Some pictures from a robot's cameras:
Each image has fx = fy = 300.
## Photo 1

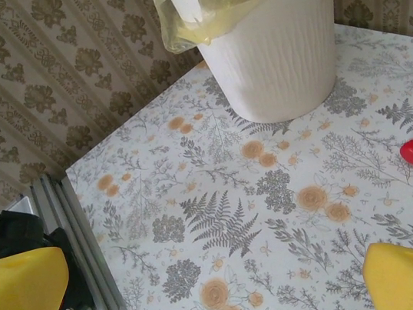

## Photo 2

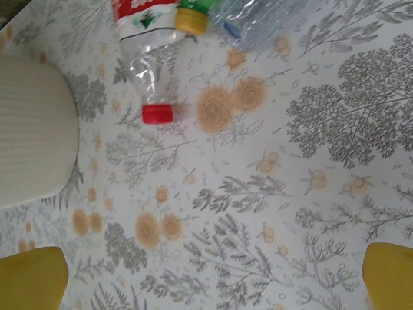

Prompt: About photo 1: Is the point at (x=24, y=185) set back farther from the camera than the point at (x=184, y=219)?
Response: yes

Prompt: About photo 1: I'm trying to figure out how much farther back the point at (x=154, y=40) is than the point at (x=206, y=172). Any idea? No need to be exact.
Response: I'd say 234mm.

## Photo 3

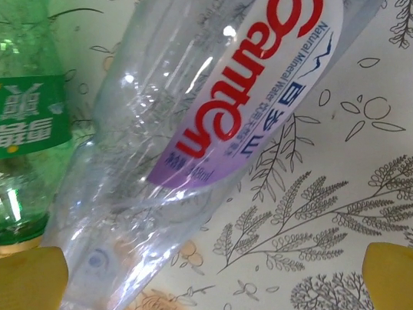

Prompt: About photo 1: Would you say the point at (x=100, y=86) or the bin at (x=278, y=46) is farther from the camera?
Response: That's the point at (x=100, y=86).

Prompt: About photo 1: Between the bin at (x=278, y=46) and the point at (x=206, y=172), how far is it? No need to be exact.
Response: Around 251mm.

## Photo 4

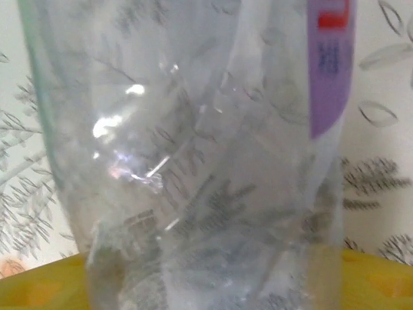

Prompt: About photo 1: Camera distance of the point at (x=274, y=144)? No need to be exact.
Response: Estimated at 534mm.

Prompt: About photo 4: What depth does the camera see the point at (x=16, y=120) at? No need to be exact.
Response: It's roughly 115mm from the lens.

